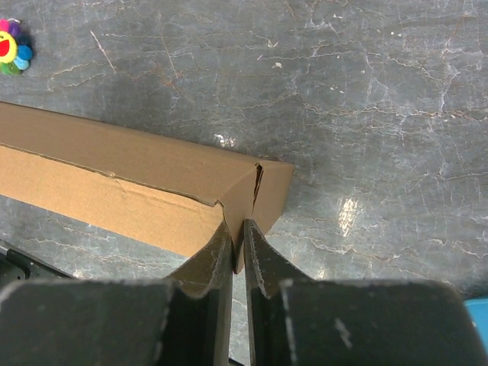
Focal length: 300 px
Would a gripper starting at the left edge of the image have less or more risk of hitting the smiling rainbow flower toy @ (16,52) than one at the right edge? more
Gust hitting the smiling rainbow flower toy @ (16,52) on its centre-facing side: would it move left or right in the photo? left
